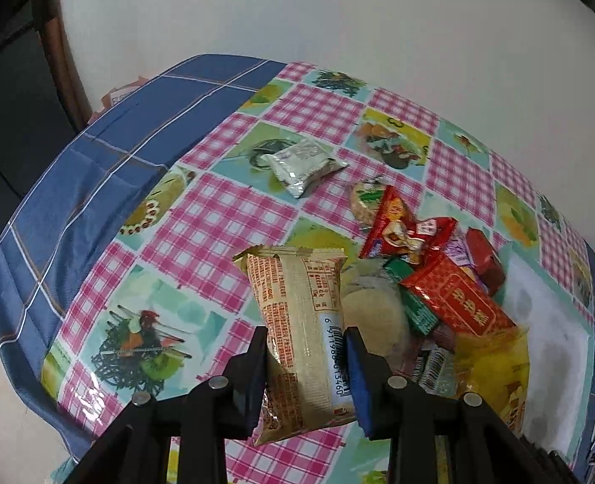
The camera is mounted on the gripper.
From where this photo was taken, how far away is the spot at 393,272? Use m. 0.218 m.
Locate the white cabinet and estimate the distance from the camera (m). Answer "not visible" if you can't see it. not visible
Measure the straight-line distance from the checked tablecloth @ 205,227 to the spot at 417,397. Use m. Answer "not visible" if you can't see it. 0.237 m.
